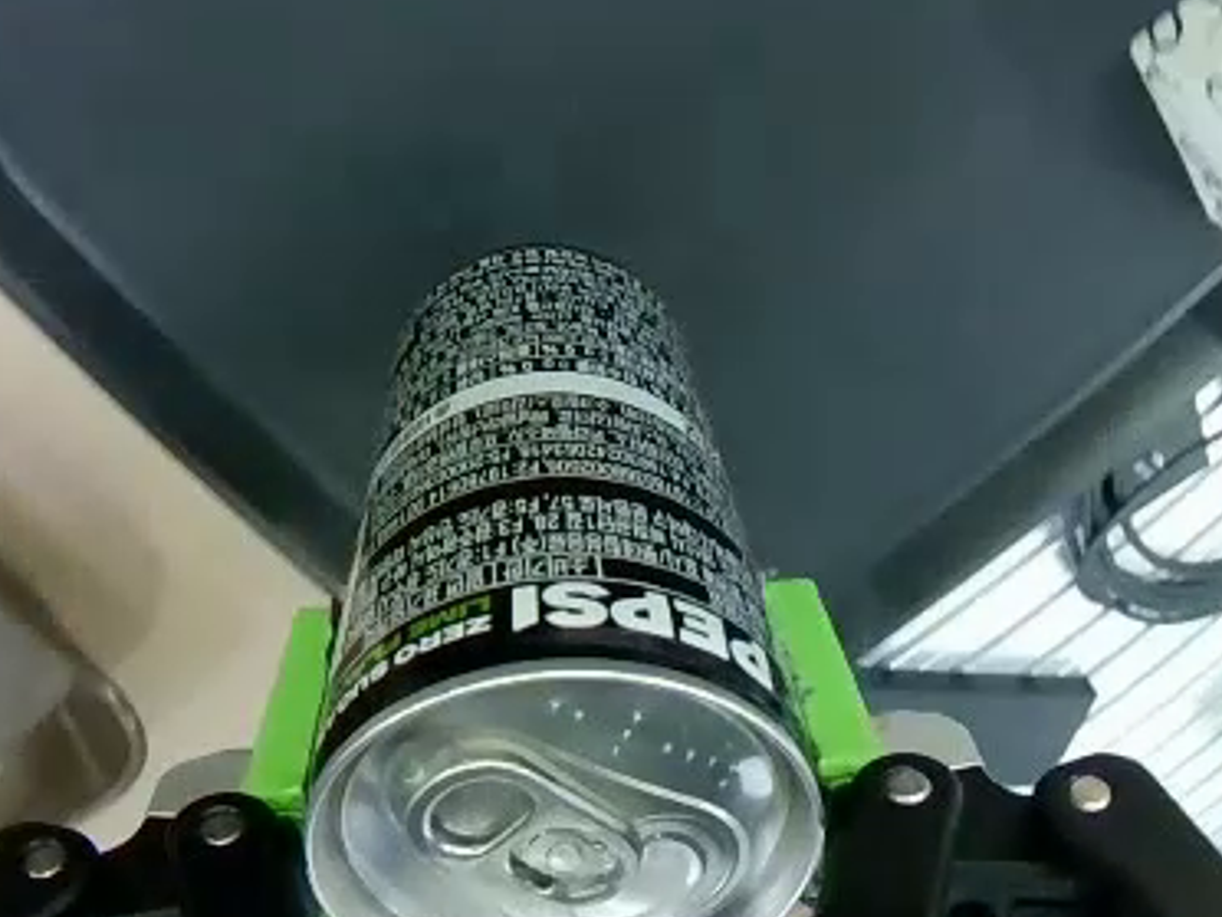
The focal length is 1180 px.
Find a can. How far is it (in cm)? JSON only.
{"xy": [563, 806], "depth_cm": 10.8}
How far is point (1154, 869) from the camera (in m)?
0.085
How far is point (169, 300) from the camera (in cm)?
24.0
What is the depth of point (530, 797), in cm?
10.8
